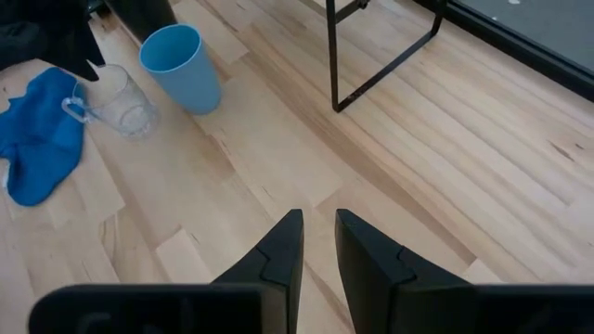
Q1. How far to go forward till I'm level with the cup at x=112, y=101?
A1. 312 millimetres

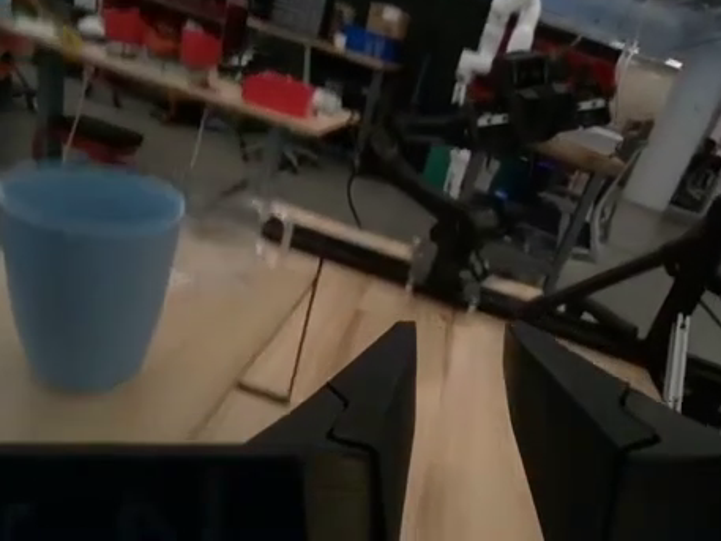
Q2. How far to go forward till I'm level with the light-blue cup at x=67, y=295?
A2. 119 millimetres

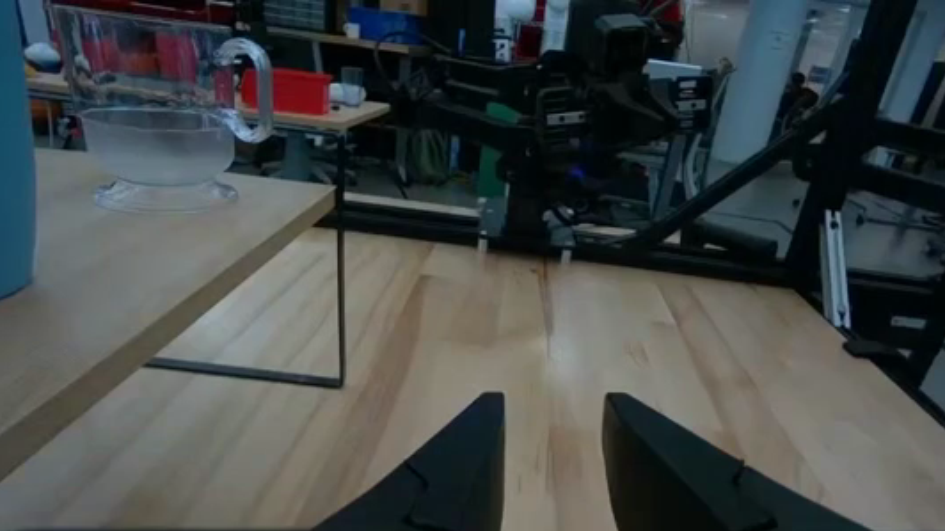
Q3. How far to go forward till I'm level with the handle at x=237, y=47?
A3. 199 millimetres

